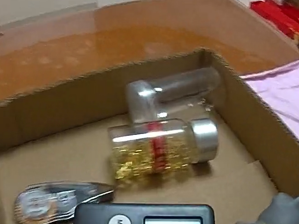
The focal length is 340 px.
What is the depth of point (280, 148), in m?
0.284
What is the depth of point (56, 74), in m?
0.425
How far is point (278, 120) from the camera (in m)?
0.276
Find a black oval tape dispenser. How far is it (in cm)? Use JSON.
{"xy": [58, 203], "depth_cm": 27.5}
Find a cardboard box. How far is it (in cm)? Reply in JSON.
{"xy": [276, 124], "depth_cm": 27.8}
